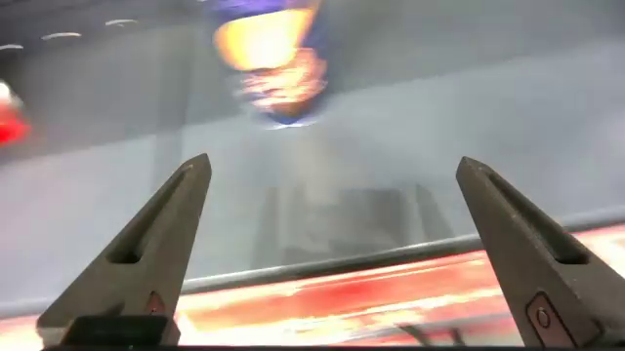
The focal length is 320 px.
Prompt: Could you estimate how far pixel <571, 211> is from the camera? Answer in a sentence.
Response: Pixel <571, 211> sits about 19.1 centimetres away.

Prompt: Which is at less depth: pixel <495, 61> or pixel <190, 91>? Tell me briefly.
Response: Going with pixel <495, 61>.

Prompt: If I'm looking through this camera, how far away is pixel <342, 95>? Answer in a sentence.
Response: It's roughly 26.6 centimetres from the lens.

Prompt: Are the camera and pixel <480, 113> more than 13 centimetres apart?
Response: yes

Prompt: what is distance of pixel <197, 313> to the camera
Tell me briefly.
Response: Maybe 21.1 centimetres.

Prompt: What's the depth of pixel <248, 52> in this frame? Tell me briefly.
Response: 20.6 centimetres.

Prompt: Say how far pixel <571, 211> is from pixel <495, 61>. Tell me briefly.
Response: Close to 13.3 centimetres.

